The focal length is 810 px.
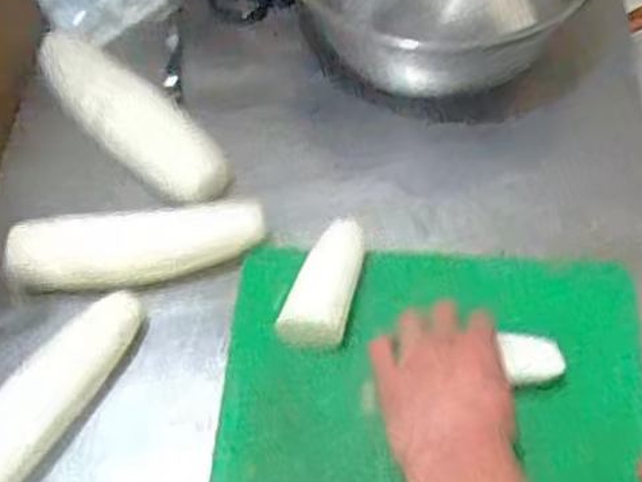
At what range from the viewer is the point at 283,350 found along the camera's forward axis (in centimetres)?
63.8

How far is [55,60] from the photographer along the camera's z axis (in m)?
0.77

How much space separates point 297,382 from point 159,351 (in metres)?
0.12

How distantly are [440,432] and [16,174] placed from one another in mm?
473

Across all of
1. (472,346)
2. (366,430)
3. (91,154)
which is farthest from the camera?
(91,154)

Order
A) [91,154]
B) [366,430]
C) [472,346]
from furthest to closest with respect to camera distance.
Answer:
[91,154], [366,430], [472,346]

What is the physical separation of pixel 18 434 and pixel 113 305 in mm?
121

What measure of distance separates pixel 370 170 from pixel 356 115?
2.78 inches

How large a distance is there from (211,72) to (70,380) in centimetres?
33.9

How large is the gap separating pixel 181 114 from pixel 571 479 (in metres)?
0.48

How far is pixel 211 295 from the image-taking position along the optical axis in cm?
68.6

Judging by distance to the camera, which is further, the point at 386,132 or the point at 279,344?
the point at 386,132

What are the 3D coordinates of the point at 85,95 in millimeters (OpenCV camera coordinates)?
(-213, -132, 743)

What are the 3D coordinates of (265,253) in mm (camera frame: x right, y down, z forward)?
(-48, 10, 691)

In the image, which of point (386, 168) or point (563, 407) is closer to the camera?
point (563, 407)

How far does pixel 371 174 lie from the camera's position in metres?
0.77

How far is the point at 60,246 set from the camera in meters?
0.67

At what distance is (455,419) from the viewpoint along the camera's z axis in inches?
18.80

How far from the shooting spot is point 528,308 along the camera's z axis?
2.209ft

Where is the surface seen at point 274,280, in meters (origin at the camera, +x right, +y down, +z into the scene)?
(-0.039, 0.033, 0.681)

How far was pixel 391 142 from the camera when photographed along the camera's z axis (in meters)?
0.81

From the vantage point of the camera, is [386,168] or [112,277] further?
[386,168]

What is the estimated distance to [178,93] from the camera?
0.79 metres
